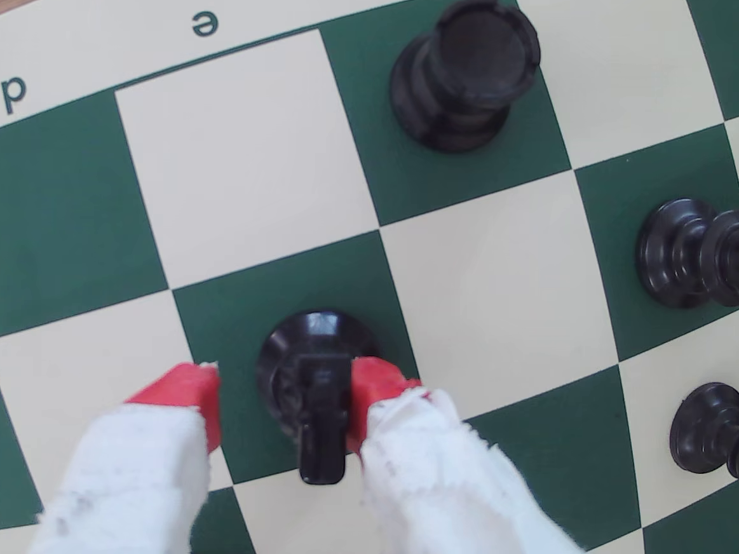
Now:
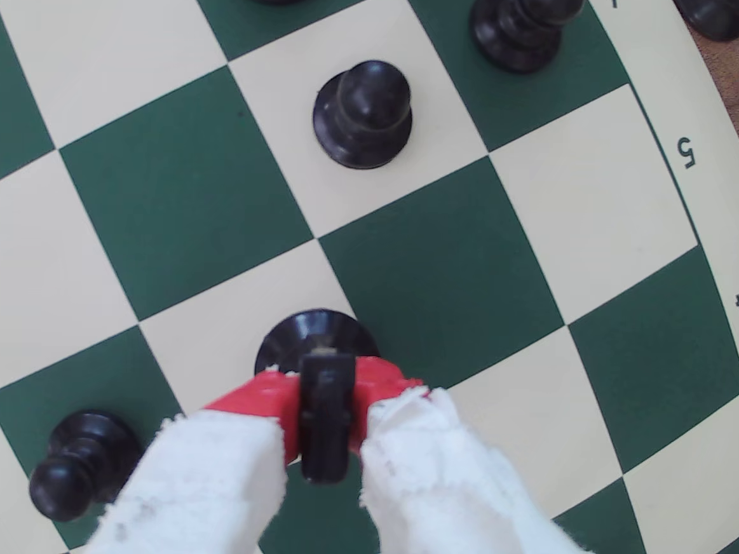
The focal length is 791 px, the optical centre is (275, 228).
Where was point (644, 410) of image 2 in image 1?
out of view
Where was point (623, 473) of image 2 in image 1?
out of view
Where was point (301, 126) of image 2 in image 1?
[659, 430]
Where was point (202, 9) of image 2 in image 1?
[603, 300]
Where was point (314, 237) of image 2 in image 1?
[640, 526]
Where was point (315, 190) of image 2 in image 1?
[654, 487]
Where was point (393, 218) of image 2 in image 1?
[699, 510]
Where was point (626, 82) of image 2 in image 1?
out of view
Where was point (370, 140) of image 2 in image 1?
[718, 461]
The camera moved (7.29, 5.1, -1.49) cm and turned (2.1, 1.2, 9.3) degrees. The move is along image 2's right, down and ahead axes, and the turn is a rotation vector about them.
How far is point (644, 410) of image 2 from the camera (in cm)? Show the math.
Match in image 1: out of view, so can't triangulate
Depth ≈ 14.3 cm
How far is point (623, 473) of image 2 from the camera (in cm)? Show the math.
Match in image 1: out of view, so can't triangulate
Depth ≈ 14.2 cm
